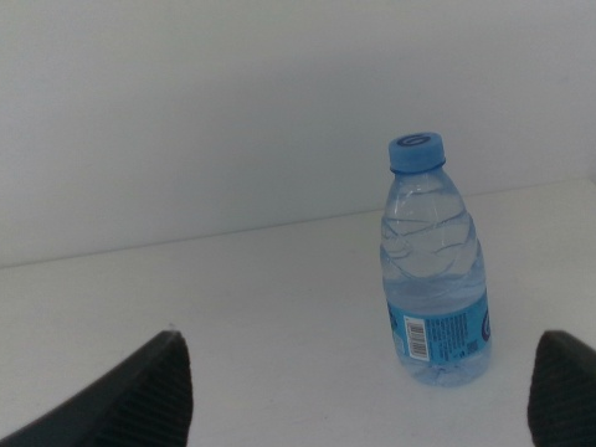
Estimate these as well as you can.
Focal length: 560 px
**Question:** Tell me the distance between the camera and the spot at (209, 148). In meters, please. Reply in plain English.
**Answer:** It's 0.640 metres away.

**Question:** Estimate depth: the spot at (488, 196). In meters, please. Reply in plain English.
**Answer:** Close to 0.610 metres.

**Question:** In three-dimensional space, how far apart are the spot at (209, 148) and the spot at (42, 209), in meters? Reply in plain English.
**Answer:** About 0.227 metres apart.

